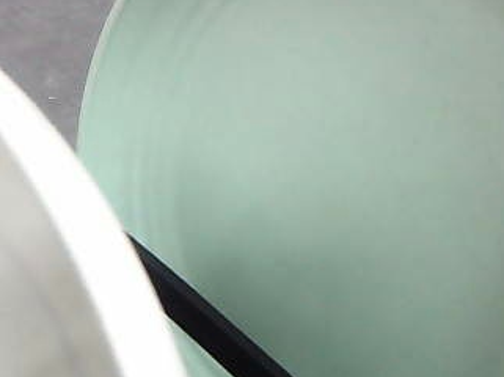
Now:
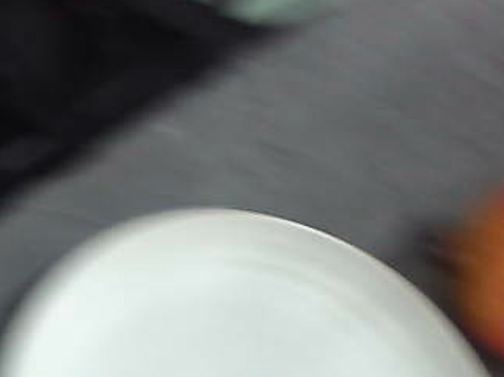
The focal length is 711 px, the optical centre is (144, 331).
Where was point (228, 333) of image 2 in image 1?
out of view
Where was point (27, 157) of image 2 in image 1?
out of view
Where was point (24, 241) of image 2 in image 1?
out of view
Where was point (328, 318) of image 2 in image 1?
out of view
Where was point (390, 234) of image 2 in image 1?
out of view
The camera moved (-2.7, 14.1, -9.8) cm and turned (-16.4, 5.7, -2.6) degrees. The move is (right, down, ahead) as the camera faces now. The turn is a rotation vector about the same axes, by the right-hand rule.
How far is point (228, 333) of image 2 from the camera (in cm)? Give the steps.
Match in image 1: out of view, so can't triangulate
Estimated depth ≈ 31.6 cm
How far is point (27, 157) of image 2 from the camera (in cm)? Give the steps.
Match in image 1: out of view, so can't triangulate
Estimated depth ≈ 31.2 cm
